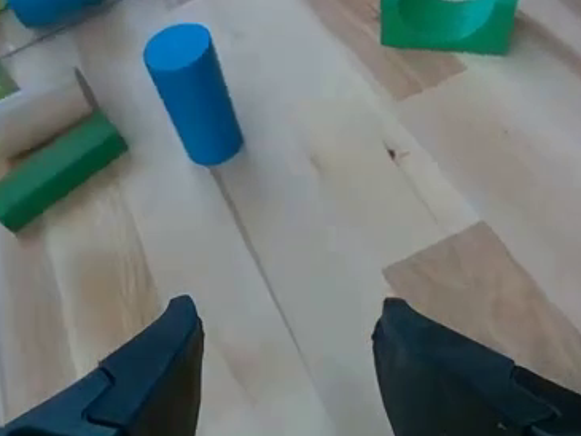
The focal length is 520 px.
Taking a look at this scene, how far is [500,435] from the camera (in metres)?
0.064

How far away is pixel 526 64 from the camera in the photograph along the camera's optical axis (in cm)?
25.4

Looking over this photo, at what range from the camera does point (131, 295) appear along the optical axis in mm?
220

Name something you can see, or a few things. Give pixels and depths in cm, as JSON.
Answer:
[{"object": "tan cylinder", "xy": [27, 113], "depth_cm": 26.1}]

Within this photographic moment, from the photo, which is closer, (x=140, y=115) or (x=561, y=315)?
(x=561, y=315)

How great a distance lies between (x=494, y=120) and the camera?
9.42 inches

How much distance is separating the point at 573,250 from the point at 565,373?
4.7cm

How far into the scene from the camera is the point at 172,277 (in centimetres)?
22.2

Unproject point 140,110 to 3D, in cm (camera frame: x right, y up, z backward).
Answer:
(-8.4, 6.0, -28.2)

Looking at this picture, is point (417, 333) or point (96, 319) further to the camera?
point (96, 319)

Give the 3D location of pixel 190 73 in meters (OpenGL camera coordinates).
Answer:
(-0.041, 0.058, -0.206)

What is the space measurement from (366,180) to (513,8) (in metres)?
0.100

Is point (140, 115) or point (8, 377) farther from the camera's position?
point (140, 115)

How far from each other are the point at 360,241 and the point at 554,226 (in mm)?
73

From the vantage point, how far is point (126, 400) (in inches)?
2.42

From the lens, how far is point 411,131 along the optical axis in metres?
0.244

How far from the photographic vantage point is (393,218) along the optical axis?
0.724 feet

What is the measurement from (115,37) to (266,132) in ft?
0.459
